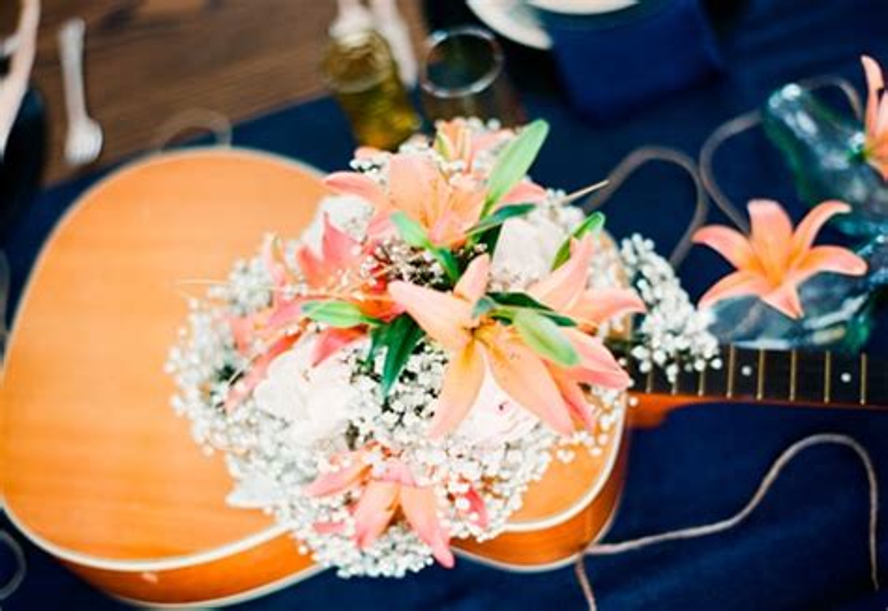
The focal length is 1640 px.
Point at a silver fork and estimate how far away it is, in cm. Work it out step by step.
Position in the image: (77, 98)
Opposite edges: (70, 19), (83, 163)
Apparent size = sqrt((83 - 70)^2 + (163 - 19)^2) = 145 px
Real size: about 16.4 cm
Distance from the camera = focal length * real size / apparent size = 1640 * 16.4 / 145 = 185.5 cm
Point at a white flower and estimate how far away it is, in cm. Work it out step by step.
Position in the image: (308, 394)
Opposite edges: (278, 357), (340, 433)
Apparent size = sqrt((340 - 278)^2 + (433 - 357)^2) = 98 px
Real size: about 7.0 cm
Distance from the camera = focal length * real size / apparent size = 1640 * 7.0 / 98 = 117.1 cm
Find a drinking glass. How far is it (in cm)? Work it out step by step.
Position in the image: (467, 77)
Opposite edges: (428, 40), (518, 124)
Apparent size = sqrt((518 - 428)^2 + (124 - 40)^2) = 123 px
Real size: about 11.1 cm
Distance from the camera = focal length * real size / apparent size = 1640 * 11.1 / 123 = 148.0 cm
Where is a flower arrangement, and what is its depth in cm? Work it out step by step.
Position in the image: (424, 349)
Opposite edges: (225, 454), (645, 240)
Apparent size = sqrt((645 - 225)^2 + (454 - 240)^2) = 471 px
Real size: about 33.3 cm
Distance from the camera = focal length * real size / apparent size = 1640 * 33.3 / 471 = 115.9 cm
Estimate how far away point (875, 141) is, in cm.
126.8
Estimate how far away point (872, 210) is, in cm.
134.2
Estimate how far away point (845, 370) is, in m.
1.295
